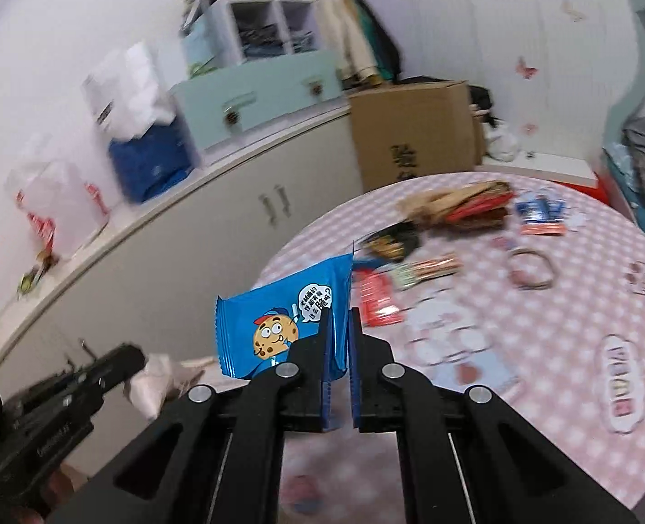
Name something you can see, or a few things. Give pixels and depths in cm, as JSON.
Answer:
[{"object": "blue cookie wrapper", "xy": [284, 320], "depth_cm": 14.2}]

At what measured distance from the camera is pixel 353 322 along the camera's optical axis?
0.360 ft

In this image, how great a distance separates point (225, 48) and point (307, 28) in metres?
0.503

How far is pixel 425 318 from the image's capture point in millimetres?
248

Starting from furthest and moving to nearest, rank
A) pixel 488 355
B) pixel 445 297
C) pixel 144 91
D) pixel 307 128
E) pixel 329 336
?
1. pixel 307 128
2. pixel 144 91
3. pixel 445 297
4. pixel 488 355
5. pixel 329 336

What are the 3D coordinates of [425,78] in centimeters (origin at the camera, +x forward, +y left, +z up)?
(123.2, -55.8, 101.4)

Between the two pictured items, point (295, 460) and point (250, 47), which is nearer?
point (295, 460)

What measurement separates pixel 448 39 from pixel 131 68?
1.536 metres

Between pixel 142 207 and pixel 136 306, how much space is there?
28.0 cm

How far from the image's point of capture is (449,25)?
3.321 ft

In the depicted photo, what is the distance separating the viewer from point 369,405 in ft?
0.226

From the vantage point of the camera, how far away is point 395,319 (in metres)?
0.256

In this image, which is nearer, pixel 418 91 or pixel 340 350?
pixel 340 350

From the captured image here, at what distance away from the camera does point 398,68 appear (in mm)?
1132

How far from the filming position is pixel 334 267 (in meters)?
0.142

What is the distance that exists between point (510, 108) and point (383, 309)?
158.4cm

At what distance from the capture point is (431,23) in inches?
41.63

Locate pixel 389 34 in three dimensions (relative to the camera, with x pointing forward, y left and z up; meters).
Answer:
(1.166, -0.359, 1.279)
